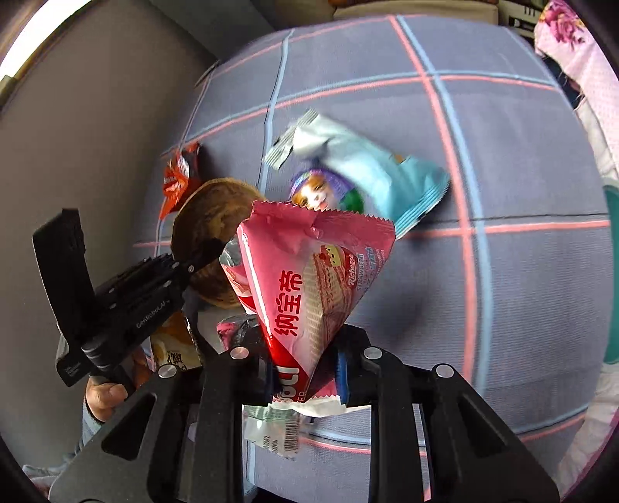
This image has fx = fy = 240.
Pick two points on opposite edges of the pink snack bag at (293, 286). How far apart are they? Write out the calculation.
True size ≈ 4.4 cm
Endpoints: (242, 258), (347, 317)
Size in pixels = √((347 − 242)² + (317 − 258)²) = 120 px
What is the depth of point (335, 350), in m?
0.086
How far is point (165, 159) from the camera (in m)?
0.317
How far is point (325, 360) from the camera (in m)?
0.089
